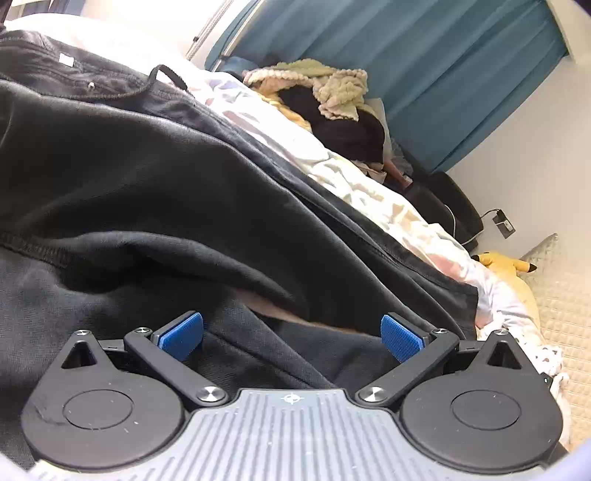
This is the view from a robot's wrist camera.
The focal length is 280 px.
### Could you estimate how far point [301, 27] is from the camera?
107.1 centimeters.

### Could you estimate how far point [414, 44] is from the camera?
111.3 centimeters.

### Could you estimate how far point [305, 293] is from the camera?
22.0 centimeters.

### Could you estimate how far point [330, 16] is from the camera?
102.2 centimeters.

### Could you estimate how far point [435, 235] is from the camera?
59.6 centimeters.

